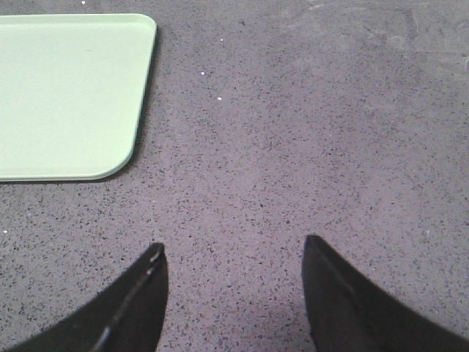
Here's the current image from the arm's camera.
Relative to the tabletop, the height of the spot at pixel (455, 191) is 0.000 m.
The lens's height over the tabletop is 0.272 m.
